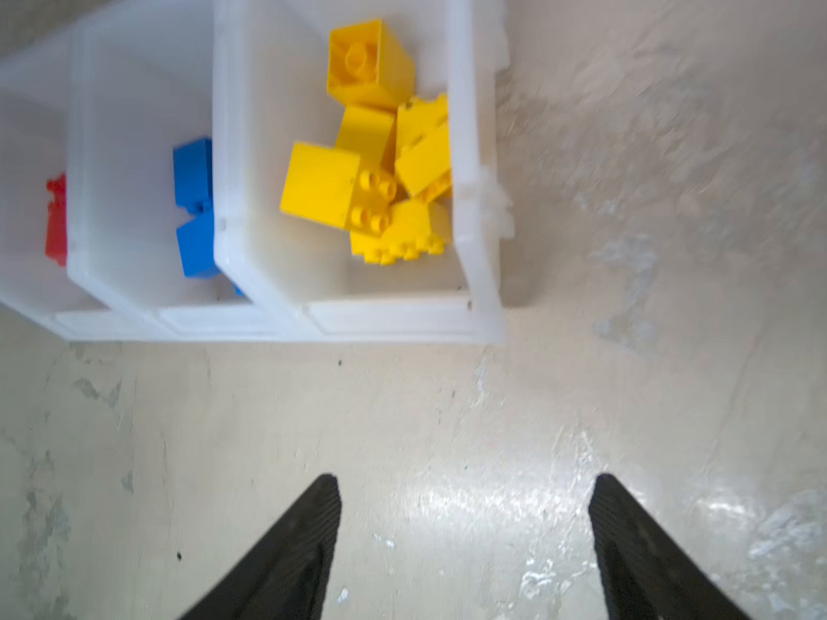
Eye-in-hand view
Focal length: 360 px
1. Would the yellow brick located at 340,192 go between two walls 50 mm apart? Write 1 for yes and 0 for no.
1
2. Give me the depth of the yellow brick located at 340,192. [mm]
168
3. What is the longest dimension of the yellow brick located at 340,192, in mm?
50
